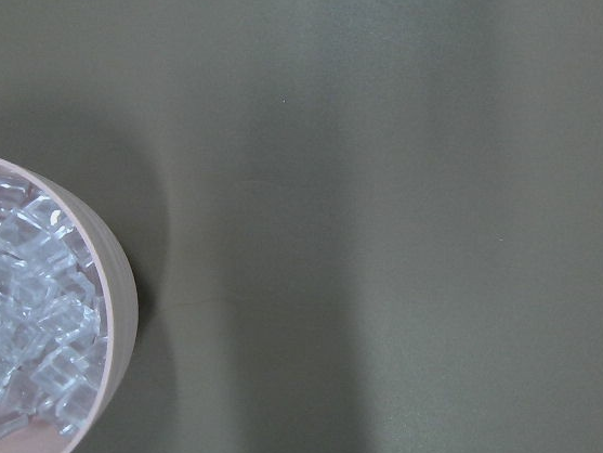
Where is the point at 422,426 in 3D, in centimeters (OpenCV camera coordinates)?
(8.3, 13.7, 34.1)

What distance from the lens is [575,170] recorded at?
1.053ft

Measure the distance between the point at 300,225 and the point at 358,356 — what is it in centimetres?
9.9

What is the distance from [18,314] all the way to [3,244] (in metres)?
0.046

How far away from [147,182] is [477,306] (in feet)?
0.817

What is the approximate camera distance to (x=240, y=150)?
1.172ft

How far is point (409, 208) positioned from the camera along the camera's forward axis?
339 millimetres

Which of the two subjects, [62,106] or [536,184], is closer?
[536,184]

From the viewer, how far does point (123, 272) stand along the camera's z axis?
312 millimetres

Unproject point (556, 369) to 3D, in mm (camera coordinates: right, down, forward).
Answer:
(168, 94, 326)

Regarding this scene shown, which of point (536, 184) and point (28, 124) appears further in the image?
point (28, 124)

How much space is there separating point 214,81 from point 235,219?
0.099m

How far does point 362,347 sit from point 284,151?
0.483 ft

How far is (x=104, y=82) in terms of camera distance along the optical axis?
37.3 centimetres

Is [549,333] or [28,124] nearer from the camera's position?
[549,333]

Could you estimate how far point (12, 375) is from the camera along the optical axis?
0.328 meters

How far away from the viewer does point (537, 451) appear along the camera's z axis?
0.329 m

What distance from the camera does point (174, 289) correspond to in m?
0.368

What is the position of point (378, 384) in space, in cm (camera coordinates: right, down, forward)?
(5.3, 10.9, 34.5)

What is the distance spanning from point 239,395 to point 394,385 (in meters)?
0.111

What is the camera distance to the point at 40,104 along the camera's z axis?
0.382 m
